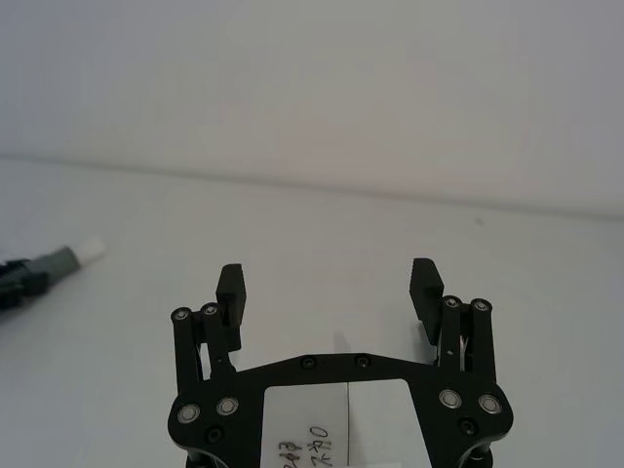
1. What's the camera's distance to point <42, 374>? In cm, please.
approximately 30.3 centimeters
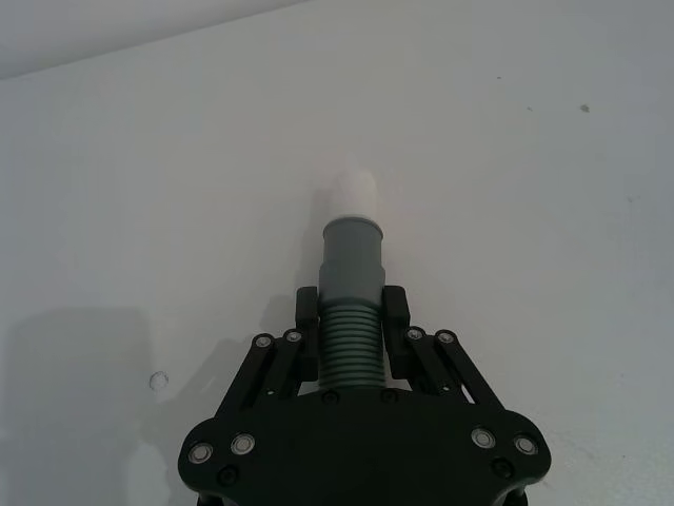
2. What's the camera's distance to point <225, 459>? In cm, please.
approximately 9.4 centimeters
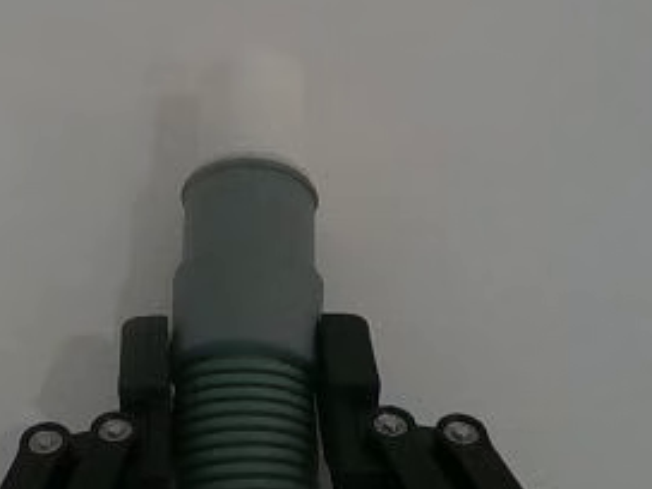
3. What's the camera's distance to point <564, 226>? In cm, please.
approximately 19.0 centimeters
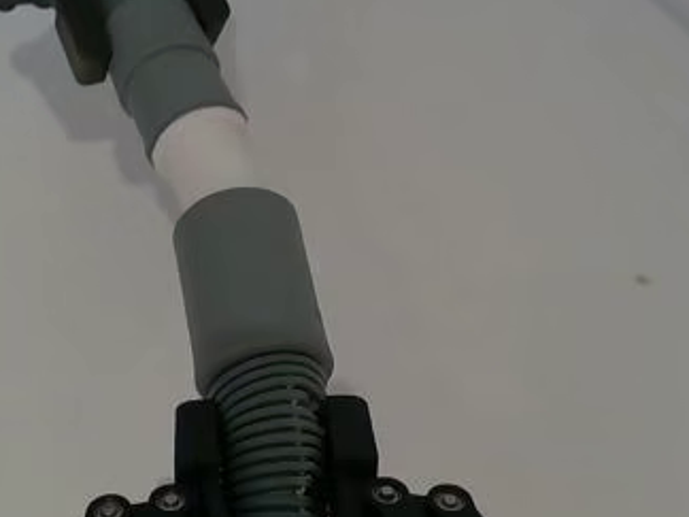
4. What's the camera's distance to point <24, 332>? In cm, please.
approximately 28.8 centimeters
